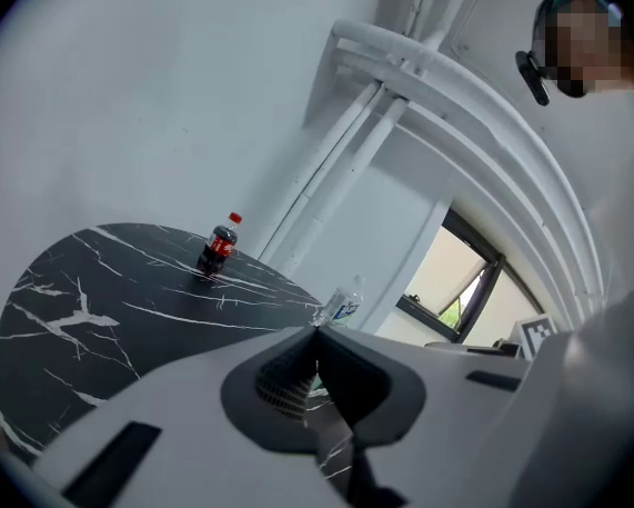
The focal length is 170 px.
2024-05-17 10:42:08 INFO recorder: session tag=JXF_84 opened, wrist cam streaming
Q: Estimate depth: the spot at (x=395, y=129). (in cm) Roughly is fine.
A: 94 cm.
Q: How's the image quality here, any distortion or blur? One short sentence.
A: The view has wide-angle distortion with dark corners and looks a bit soft.
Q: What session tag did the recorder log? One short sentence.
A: The recorder logged session tag JXF_84.
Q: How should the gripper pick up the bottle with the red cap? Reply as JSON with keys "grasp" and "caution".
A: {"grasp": "close the jaws around the middle of the body from the side, keeping it upright", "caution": "use light force so the plastic doesn't crush and the bottle doesn't tip"}
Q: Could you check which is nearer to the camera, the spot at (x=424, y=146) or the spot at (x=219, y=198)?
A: The spot at (x=219, y=198).
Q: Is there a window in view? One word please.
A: Yes
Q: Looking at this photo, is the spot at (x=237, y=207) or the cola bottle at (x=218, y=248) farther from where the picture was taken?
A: The spot at (x=237, y=207).
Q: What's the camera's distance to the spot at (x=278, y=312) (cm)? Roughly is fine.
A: 42 cm.
